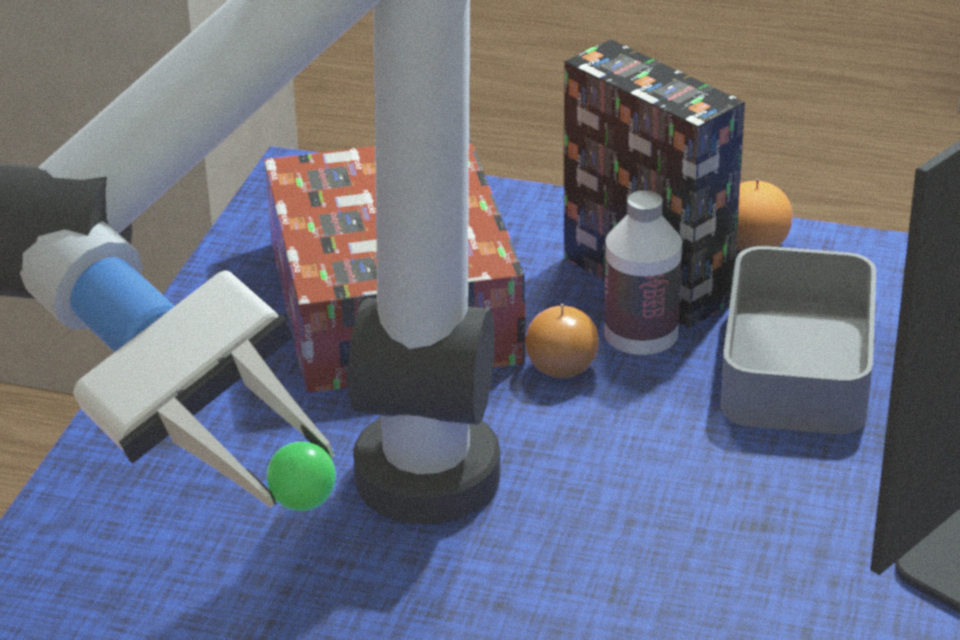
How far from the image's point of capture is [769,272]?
6.444 ft

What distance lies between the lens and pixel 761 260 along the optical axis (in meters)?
1.957

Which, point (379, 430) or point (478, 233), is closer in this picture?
point (379, 430)

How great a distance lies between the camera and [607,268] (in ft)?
6.214

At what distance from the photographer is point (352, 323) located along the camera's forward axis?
6.061ft

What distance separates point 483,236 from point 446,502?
289 millimetres

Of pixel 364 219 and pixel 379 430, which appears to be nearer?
pixel 379 430

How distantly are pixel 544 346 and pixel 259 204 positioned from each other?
1.358ft

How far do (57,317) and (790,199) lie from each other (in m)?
2.572

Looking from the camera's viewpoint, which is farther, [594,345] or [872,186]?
[872,186]

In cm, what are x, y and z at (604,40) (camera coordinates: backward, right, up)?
(-437.7, 25.3, 56.8)

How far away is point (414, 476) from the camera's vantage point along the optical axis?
172.9 cm

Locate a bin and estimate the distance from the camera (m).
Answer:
(799,336), 1.931 m

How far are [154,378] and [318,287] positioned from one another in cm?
47.3

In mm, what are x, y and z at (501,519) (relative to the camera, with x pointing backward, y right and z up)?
(-1738, 17, -161)

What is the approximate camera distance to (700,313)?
1.950 m

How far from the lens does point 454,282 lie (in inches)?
65.08

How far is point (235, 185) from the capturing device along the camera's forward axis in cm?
322.2

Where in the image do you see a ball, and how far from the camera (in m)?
(301, 476), 1.318 m
